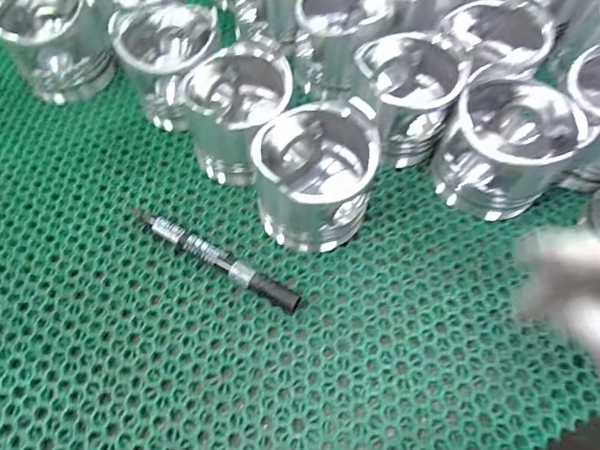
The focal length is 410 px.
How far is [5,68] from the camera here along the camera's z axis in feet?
1.429

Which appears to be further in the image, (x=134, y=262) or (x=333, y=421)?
(x=134, y=262)

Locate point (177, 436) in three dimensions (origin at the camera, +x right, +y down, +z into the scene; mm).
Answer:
(-82, 141, 275)

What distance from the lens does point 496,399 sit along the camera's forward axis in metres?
0.292

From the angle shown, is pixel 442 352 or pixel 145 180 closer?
pixel 442 352

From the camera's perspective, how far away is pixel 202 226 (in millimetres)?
349

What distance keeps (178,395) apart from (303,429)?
9.0cm

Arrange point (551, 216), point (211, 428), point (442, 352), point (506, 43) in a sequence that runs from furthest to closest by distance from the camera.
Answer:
point (506, 43), point (551, 216), point (442, 352), point (211, 428)

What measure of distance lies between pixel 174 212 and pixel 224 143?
0.075m

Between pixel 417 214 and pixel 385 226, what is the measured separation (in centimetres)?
3.0

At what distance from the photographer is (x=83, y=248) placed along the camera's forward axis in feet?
1.113

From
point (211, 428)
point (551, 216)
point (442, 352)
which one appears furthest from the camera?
point (551, 216)

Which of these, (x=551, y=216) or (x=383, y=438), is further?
(x=551, y=216)

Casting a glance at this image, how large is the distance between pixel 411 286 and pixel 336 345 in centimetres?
7.6

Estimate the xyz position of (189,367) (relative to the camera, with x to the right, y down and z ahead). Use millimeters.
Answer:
(-80, 102, 296)

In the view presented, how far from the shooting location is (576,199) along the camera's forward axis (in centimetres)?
36.6

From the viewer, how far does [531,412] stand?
11.35 inches

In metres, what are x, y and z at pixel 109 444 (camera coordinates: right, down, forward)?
(-0.127, 0.146, 0.272)

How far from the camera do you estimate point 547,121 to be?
1.072ft

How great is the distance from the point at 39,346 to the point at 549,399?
1.196 ft

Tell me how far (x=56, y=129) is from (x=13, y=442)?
280 mm

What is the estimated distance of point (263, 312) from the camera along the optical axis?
31.6 centimetres

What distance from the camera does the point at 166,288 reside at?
1.062 feet
